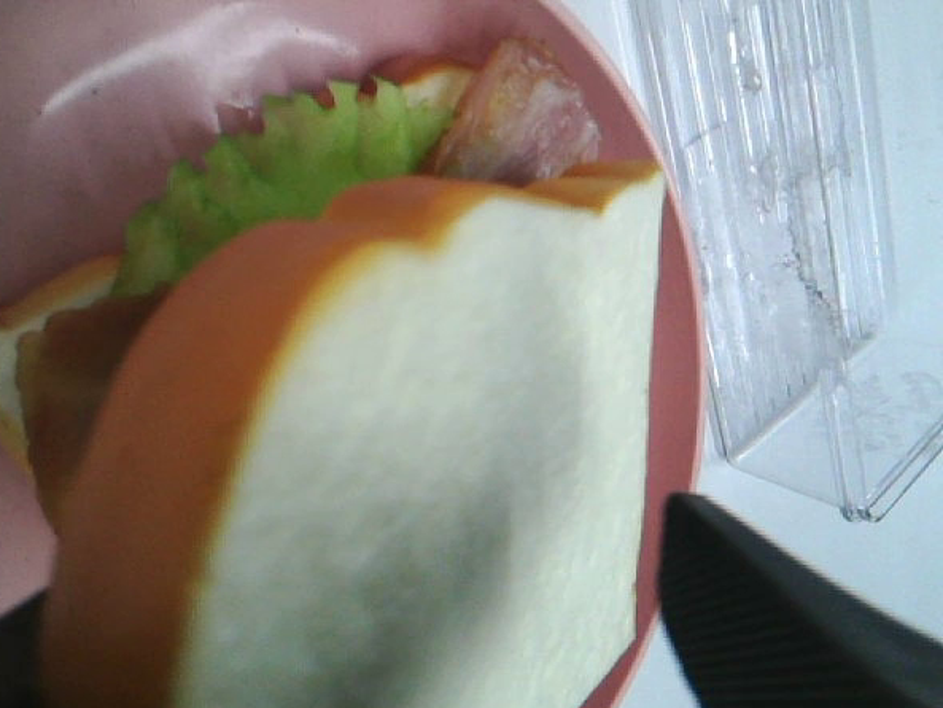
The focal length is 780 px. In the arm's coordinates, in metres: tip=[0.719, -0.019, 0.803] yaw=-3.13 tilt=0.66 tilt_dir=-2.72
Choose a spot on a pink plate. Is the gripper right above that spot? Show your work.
Pink plate: pixel (64, 104)
Spot straight below the gripper: (264, 465)
Offset right in the image ~ -0.038 m
Offset up in the image ~ 0.070 m
Image right, in the arm's axes = (cos(yaw), sin(yaw)) = (cos(-3.13), sin(-3.13)) = (-1.000, -0.012)
Image up, in the arm's axes = (-sin(yaw), cos(yaw)) = (0.012, -1.000)
Move = offset right * image right + offset up * image up = -0.038 * (-1.000, -0.012) + 0.070 * (0.012, -1.000) = (0.039, -0.070) m
New position = tip + move = (0.719, -0.019) + (0.039, -0.070) = (0.758, -0.089) m
Distance to move = sqrt(0.039**2 + (-0.070)**2) = 0.080 m
Lined up (within 0.02 m)? 0.080 >= 0.02, so no
